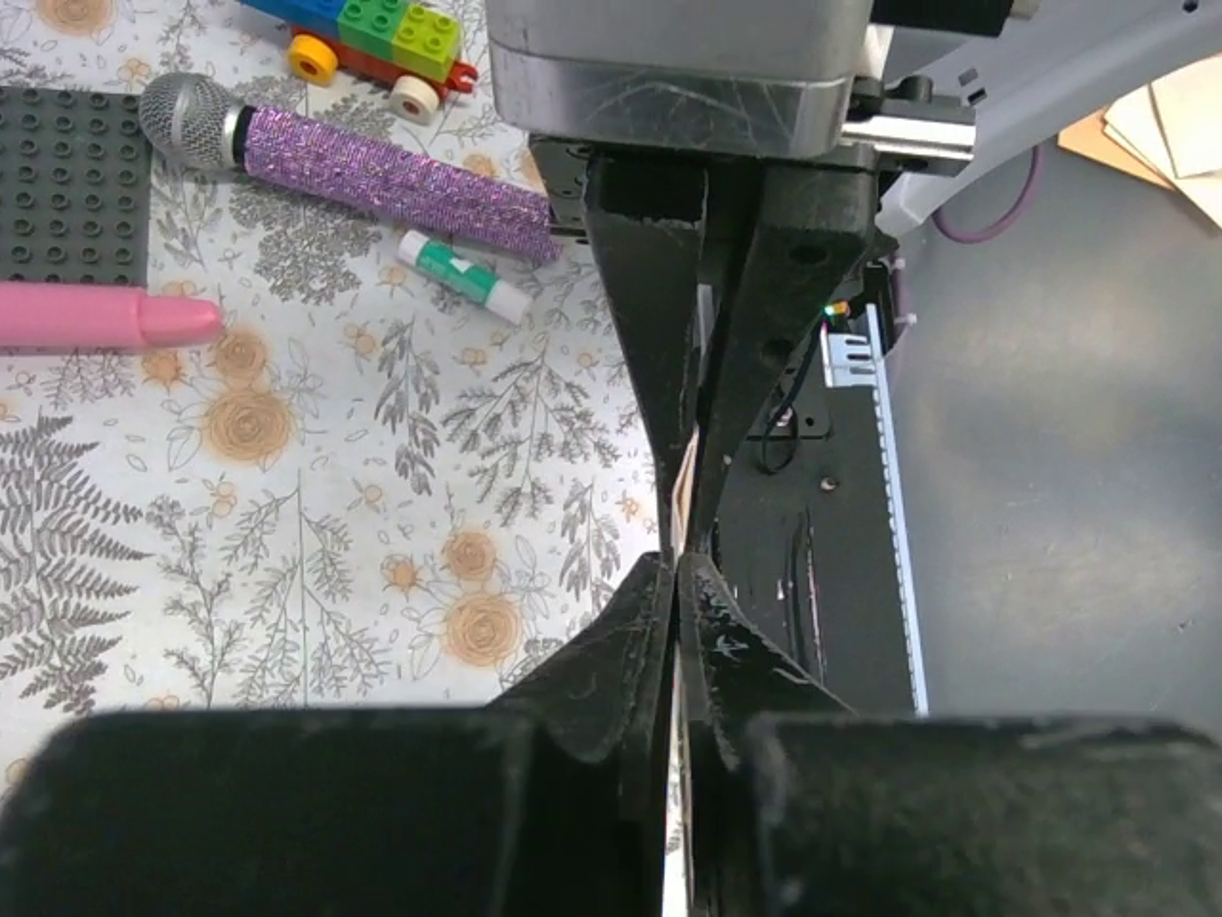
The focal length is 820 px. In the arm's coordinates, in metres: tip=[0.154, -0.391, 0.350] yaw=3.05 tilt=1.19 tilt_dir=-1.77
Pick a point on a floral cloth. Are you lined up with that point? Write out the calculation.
Floral cloth: at (321, 511)
Spot straight below the gripper: (533, 673)
Error right in the image: about -0.120 m
Error up in the image: about 0.085 m
Image right, in the arm's axes = (cos(yaw), sin(yaw)) = (cos(3.05), sin(3.05)) = (-0.996, 0.091)
Image up, in the arm's axes = (-sin(yaw), cos(yaw)) = (-0.091, -0.996)
Move = error right * image right + error up * image up = -0.120 * (-0.996, 0.091) + 0.085 * (-0.091, -0.996) = (0.112, -0.096) m
Target = tip + move = (0.154, -0.391) + (0.112, -0.096) = (0.266, -0.487) m
Length of the move = sqrt(0.112^2 + (-0.096)^2) = 0.148 m
Lined up (within 0.02 m)? 0.148 >= 0.02, so no
